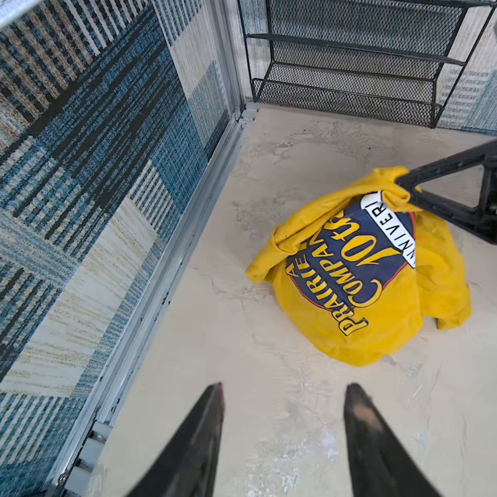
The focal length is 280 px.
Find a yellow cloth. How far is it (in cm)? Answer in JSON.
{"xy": [333, 263], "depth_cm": 27.2}
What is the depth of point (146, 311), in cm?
46.2
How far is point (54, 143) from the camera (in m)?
0.30
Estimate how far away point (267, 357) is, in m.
0.39
